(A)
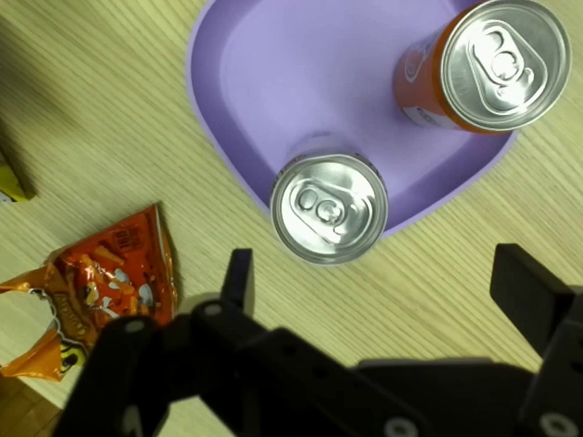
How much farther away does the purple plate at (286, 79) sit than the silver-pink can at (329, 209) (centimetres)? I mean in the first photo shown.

around 10.5 centimetres

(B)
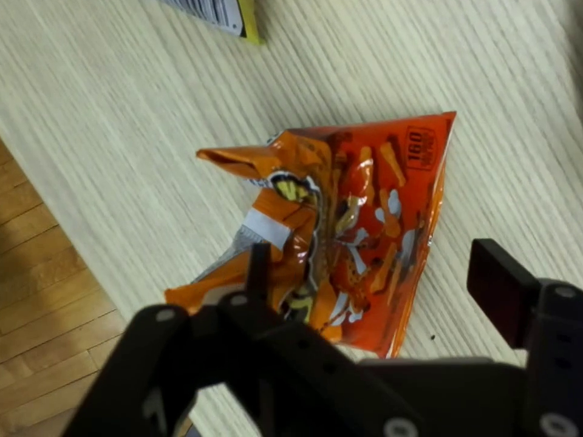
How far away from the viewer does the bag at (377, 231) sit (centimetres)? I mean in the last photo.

around 18.2 centimetres

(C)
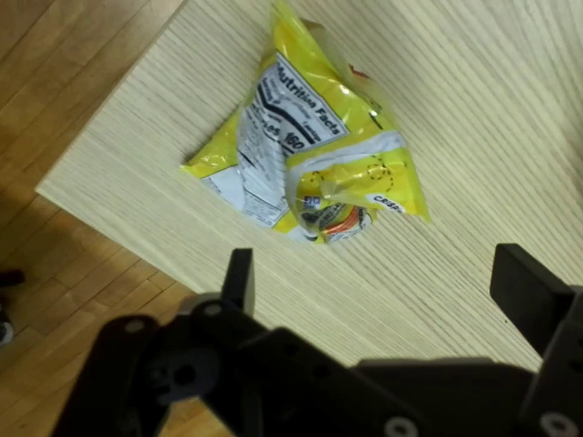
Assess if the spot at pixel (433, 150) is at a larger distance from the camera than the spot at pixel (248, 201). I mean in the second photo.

no

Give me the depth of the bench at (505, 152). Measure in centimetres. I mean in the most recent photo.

around 28.7 centimetres

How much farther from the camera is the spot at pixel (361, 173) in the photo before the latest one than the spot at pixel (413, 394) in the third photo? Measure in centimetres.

9.0 centimetres

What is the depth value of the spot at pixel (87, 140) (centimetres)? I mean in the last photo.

around 27.5 centimetres

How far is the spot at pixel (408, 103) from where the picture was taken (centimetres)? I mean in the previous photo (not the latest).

around 20.8 centimetres

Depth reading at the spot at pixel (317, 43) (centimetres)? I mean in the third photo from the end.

around 29.0 centimetres

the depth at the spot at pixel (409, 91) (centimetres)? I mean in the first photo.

around 24.4 centimetres

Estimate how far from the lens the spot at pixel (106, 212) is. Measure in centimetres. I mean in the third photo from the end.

around 32.7 centimetres

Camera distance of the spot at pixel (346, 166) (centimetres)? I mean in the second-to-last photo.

around 17.9 centimetres

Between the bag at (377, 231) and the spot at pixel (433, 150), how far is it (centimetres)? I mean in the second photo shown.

around 4.0 centimetres

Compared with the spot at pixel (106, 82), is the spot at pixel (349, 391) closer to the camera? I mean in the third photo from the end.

yes

